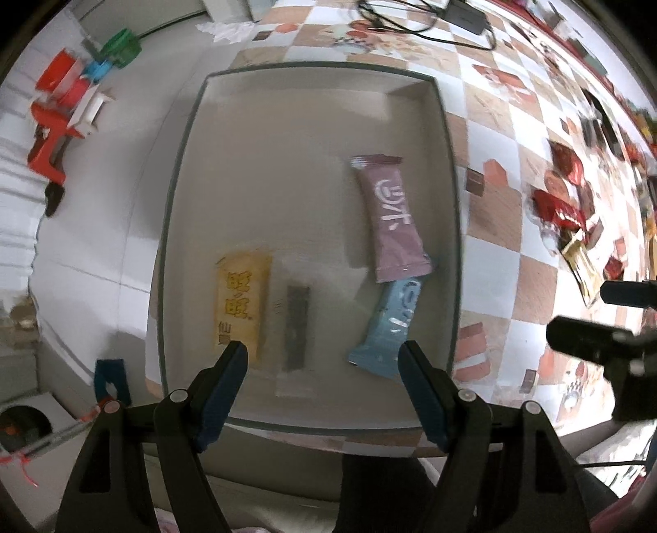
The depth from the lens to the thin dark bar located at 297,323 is 18.1 cm.
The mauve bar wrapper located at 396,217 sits 16.4 cm from the camera.
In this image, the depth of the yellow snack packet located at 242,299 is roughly 16.8 cm.
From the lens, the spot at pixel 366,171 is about 17.0 cm away.
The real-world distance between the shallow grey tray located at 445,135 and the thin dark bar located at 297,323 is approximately 18.2 cm.
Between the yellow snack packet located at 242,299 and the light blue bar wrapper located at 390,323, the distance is 10.2 cm.
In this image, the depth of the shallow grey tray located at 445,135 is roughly 15.3 cm.
